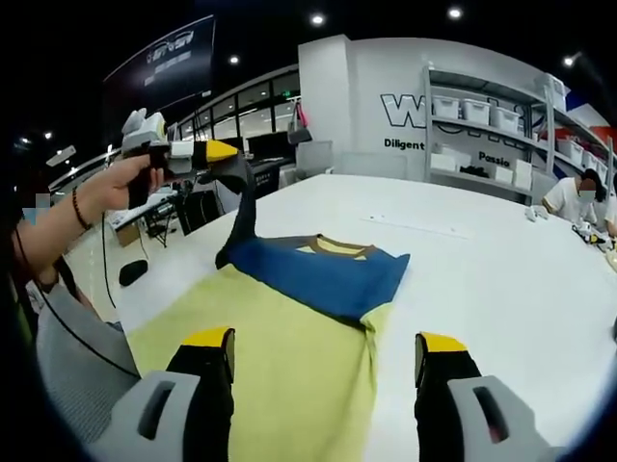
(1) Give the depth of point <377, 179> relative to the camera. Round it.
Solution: about 101 cm
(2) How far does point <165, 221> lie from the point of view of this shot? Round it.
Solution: about 292 cm
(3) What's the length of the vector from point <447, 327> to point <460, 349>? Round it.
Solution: about 19 cm
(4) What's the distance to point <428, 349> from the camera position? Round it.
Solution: about 8 cm
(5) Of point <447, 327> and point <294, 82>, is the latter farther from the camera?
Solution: yes
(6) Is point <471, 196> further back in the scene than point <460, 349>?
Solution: yes
